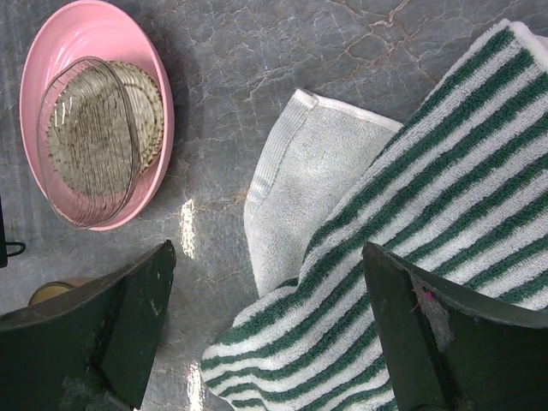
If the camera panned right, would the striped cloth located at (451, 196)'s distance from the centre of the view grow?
no
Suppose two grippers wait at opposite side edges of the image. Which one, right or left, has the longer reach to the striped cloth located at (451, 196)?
left
